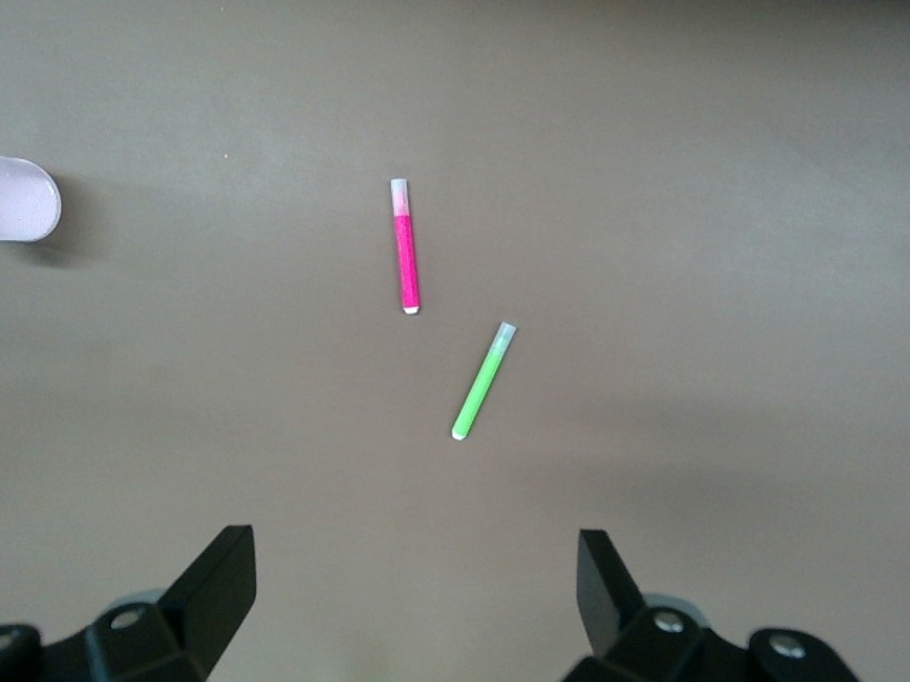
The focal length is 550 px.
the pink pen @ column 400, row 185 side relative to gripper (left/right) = Left.
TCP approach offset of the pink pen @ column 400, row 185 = 40 cm.
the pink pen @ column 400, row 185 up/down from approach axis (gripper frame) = 17 cm up.
